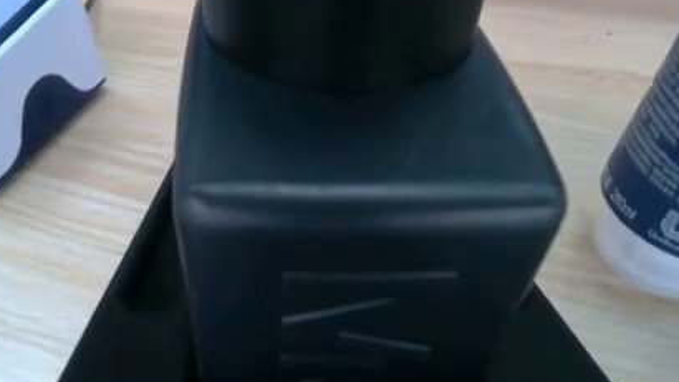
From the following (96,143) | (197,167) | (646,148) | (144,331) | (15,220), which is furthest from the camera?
(96,143)

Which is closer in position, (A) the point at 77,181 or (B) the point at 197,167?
(B) the point at 197,167

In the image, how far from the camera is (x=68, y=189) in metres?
0.25

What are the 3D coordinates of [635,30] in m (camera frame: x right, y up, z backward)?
(0.189, 0.104, -0.373)

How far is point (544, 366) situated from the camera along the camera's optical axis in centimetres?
7.9

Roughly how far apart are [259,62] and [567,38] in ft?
1.15

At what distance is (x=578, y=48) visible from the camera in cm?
35.7

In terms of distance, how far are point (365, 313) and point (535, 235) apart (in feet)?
0.07

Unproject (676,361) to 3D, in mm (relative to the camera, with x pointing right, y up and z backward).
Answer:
(118, -60, -210)

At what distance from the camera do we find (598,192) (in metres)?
0.27

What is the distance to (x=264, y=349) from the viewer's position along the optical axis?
0.215 feet

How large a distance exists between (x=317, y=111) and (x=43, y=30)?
0.24 meters

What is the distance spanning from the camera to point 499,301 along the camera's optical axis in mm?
64

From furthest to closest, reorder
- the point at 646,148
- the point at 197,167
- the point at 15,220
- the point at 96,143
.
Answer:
the point at 96,143 → the point at 15,220 → the point at 646,148 → the point at 197,167

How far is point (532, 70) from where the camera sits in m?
0.34

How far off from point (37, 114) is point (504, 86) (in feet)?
0.81

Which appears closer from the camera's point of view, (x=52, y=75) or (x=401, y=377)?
(x=401, y=377)

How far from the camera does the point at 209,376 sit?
0.07 metres

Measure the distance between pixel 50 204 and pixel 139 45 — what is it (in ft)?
0.48

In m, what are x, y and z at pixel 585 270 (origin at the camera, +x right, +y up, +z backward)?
(0.099, -0.032, -0.236)

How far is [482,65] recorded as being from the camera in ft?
0.23

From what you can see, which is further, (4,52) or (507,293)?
(4,52)

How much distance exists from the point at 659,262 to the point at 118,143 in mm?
244
